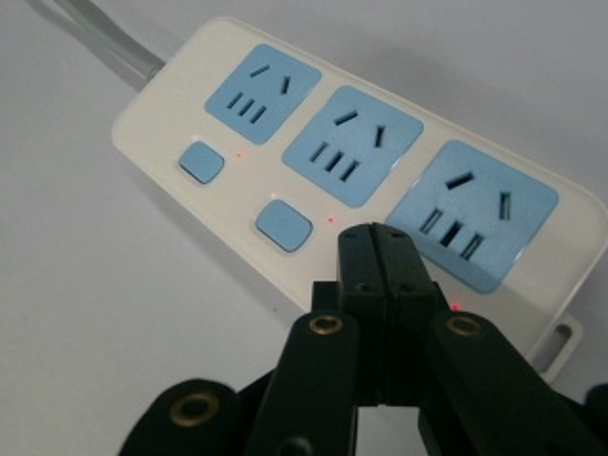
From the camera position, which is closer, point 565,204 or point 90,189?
point 565,204

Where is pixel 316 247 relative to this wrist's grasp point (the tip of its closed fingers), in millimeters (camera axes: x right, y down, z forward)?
(-12, -1, 7)

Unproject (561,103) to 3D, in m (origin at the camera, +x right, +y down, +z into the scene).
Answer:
(0.090, -0.044, 0.139)

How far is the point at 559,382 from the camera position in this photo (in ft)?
0.361

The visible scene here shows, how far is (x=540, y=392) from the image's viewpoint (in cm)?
5.1

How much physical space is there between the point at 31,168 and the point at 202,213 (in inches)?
5.49

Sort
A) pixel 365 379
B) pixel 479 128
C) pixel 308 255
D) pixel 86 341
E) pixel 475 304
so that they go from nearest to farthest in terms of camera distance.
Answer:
pixel 365 379 < pixel 475 304 < pixel 308 255 < pixel 479 128 < pixel 86 341

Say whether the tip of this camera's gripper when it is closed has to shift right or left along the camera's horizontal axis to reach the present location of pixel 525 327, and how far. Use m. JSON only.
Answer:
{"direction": "right", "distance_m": 0.036}

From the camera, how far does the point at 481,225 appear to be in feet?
0.342

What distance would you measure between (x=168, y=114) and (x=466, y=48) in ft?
0.390

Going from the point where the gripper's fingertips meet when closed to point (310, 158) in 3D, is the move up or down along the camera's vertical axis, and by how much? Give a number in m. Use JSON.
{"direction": "up", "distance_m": 0.028}

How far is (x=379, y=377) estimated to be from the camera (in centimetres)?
7.3

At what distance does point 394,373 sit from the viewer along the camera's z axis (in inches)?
2.87

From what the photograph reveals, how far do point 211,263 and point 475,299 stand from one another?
10.0 centimetres

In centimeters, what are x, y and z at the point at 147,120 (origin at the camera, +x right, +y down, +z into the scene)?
(-6.0, -4.1, 16.2)

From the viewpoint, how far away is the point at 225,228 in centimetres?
13.2

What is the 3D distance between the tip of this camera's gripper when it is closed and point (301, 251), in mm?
18

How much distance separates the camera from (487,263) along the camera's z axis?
0.330 feet

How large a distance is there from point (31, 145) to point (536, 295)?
0.248m

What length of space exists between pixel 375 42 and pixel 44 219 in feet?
0.571

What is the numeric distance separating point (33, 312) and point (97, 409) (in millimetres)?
58

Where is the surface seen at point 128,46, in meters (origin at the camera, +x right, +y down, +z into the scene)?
(-0.096, -0.100, 0.232)

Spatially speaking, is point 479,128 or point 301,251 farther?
point 479,128

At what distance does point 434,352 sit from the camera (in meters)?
0.063

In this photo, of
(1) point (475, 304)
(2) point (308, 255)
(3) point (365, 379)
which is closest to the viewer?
(3) point (365, 379)

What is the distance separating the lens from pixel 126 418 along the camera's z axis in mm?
151
